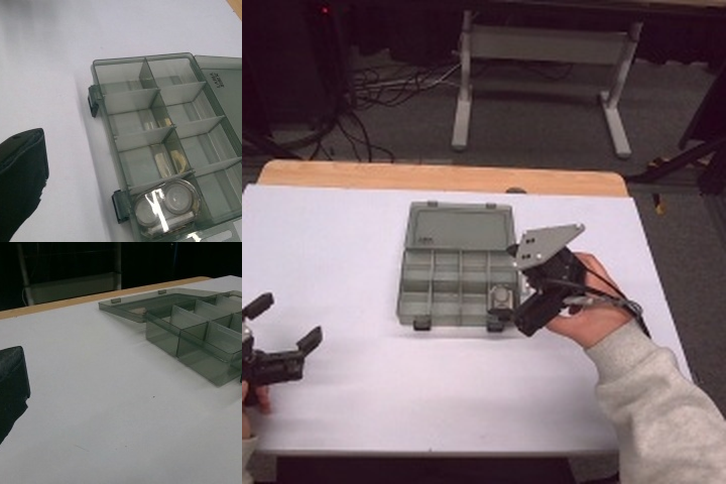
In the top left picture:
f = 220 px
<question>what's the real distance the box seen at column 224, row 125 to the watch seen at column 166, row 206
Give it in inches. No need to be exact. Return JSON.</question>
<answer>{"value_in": 5}</answer>
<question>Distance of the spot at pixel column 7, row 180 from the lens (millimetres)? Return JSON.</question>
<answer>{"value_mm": 65}</answer>
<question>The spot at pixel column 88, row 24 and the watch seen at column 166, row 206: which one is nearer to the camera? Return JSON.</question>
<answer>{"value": "watch seen at column 166, row 206"}</answer>
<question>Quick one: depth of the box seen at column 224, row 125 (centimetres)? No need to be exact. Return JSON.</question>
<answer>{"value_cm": 24}</answer>
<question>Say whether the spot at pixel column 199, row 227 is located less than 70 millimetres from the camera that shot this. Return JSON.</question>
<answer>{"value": false}</answer>
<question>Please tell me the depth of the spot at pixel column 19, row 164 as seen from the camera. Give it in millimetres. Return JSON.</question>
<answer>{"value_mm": 70}</answer>
